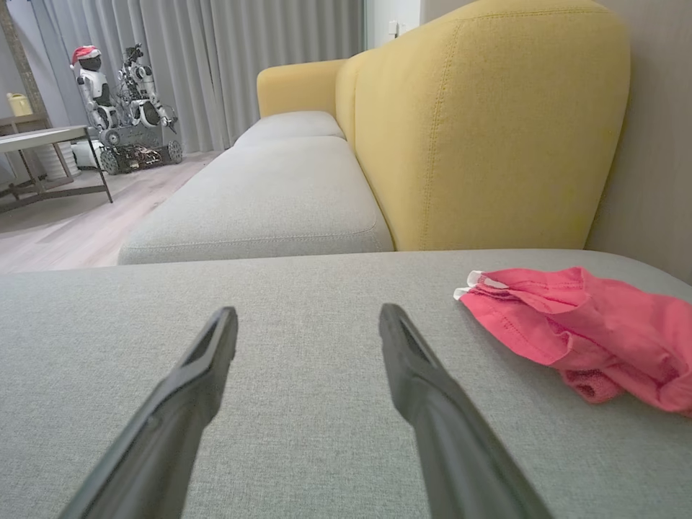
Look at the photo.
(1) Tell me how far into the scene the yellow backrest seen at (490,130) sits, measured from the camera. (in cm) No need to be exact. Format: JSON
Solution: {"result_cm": 56}
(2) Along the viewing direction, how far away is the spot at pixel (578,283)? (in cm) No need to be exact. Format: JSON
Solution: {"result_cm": 30}
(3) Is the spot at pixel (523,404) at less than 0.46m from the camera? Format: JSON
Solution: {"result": true}
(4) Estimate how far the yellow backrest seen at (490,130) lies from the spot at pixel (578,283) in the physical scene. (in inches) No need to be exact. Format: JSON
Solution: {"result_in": 13}
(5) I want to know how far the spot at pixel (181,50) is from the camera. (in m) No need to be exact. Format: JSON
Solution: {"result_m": 3.33}
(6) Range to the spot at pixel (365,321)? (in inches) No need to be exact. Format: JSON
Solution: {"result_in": 13}
